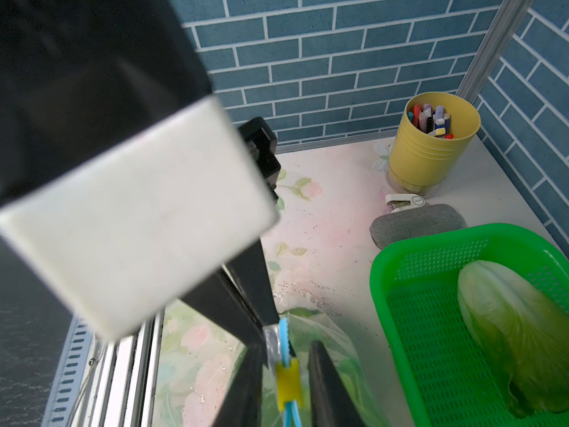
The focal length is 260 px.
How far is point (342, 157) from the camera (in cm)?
60.3
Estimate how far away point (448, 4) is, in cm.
46.9
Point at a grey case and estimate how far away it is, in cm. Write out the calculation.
Position in the image: (418, 222)
Endpoints: (370, 234), (458, 213)
Span in the image = √((458 − 370)² + (234 − 213)²) = 90 px
Real span ≈ 17.0 cm
Depth = focal length × real span ÷ span in the image = 260 × 17.0 ÷ 90 = 49.1 cm
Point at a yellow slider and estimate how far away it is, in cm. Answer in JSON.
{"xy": [288, 384], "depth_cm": 8.7}
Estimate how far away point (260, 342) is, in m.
0.10
